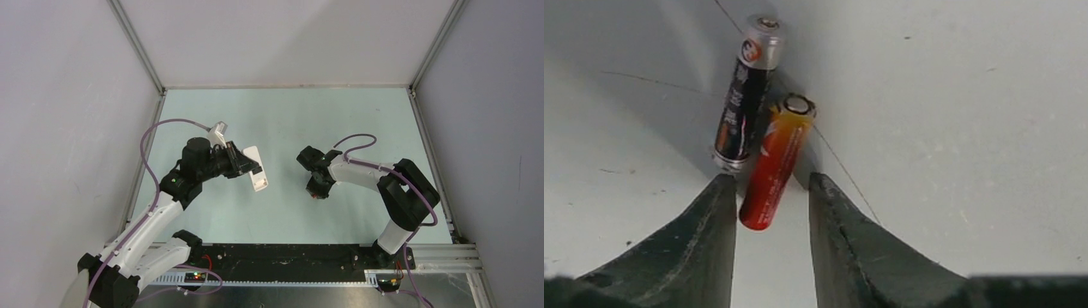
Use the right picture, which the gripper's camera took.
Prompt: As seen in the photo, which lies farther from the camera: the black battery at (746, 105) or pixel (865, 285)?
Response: the black battery at (746, 105)

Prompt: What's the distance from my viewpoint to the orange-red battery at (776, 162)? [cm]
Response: 13.5 centimeters

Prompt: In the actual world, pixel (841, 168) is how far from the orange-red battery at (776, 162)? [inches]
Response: 0.9 inches

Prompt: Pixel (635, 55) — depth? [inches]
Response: 4.9 inches

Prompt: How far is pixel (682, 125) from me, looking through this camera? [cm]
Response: 13.8 centimeters

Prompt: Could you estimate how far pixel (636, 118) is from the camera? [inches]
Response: 5.4 inches

